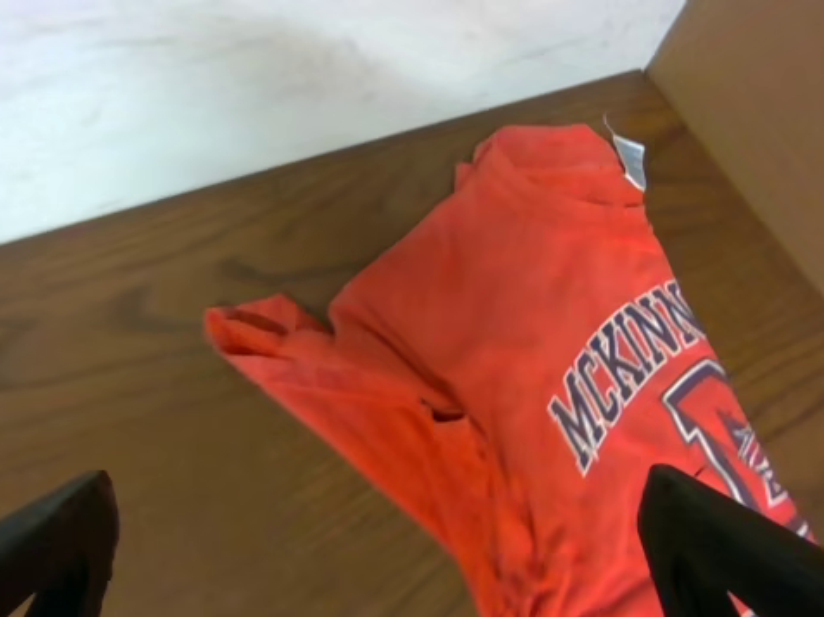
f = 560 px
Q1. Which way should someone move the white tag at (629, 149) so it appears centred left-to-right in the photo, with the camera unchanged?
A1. left

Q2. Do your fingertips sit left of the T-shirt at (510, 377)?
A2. yes

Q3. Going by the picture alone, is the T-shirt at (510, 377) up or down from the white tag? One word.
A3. down

